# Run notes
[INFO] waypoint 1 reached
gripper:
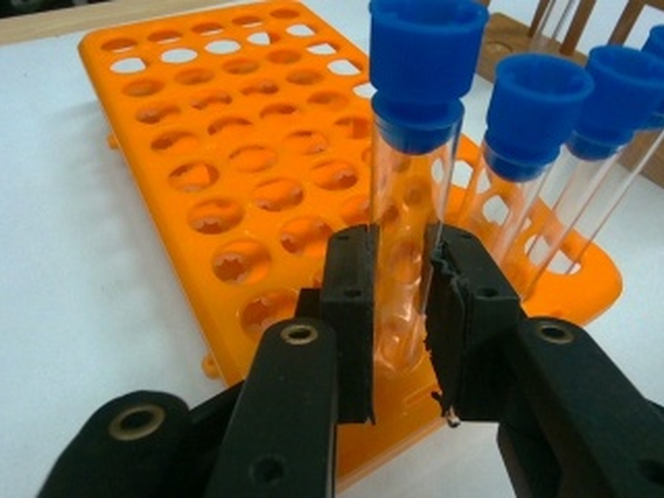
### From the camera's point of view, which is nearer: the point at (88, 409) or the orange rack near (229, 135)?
the point at (88, 409)

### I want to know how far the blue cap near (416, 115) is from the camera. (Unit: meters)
about 0.058 metres

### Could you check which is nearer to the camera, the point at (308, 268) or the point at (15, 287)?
the point at (308, 268)

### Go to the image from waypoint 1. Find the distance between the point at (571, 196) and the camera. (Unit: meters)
about 0.104 metres

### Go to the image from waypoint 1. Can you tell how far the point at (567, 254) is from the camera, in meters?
about 0.140 metres

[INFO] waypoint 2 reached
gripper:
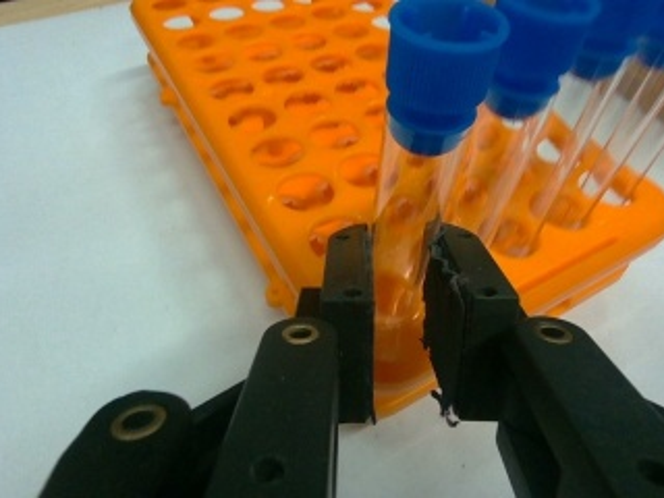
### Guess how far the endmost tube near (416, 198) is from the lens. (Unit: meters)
about 0.077 metres

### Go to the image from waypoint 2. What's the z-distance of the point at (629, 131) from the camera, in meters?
about 0.112 metres

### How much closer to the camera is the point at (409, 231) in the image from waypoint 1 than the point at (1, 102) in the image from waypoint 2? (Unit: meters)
0.187 metres

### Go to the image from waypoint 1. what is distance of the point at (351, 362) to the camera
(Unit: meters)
about 0.079 metres

